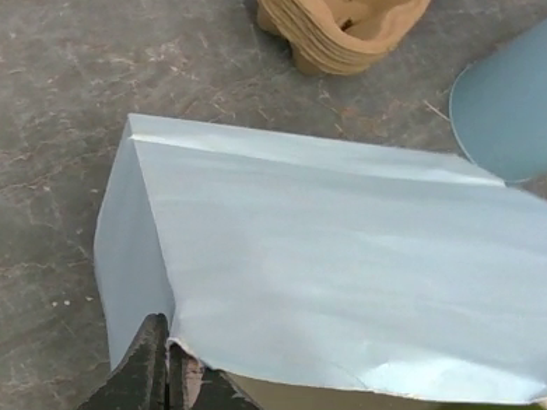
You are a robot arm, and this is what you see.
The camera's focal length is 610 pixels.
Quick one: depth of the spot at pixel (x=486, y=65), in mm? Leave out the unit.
510
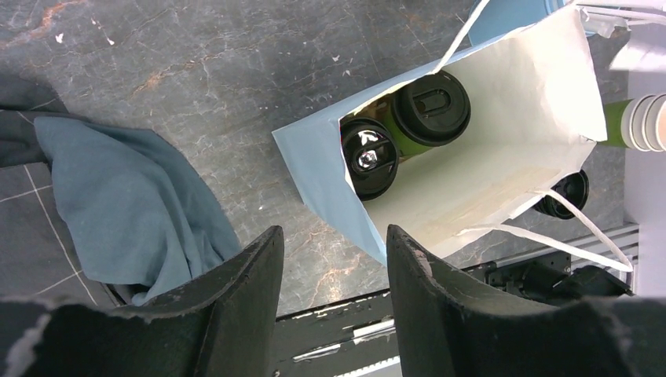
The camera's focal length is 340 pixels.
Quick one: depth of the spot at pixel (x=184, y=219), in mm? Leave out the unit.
353
